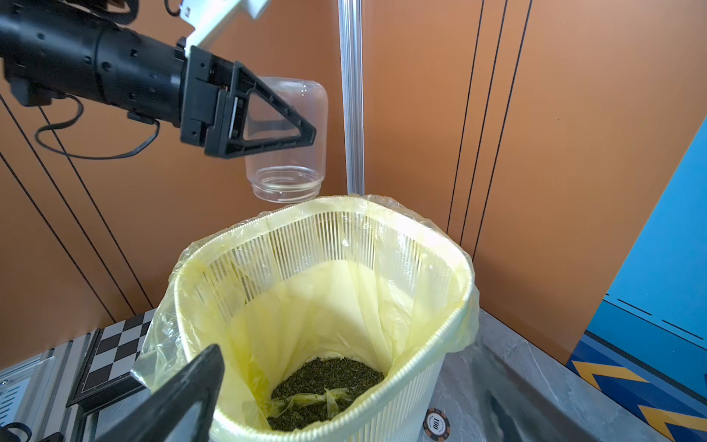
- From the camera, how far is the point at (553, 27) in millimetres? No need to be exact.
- Approximately 350 mm
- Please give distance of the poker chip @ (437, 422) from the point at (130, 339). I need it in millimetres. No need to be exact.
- Approximately 591 mm
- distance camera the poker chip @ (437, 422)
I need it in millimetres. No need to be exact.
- Approximately 384 mm
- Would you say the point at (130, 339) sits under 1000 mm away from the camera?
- Yep
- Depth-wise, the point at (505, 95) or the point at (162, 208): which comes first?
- The point at (505, 95)
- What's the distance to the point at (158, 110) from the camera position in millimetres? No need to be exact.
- Approximately 198 mm
